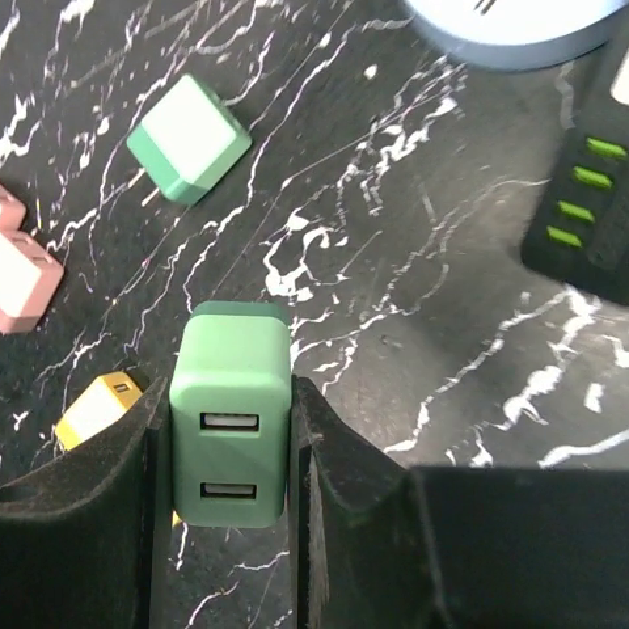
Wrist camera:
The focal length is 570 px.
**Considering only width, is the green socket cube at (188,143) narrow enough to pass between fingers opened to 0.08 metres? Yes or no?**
yes

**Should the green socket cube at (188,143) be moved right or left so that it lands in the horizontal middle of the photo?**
right

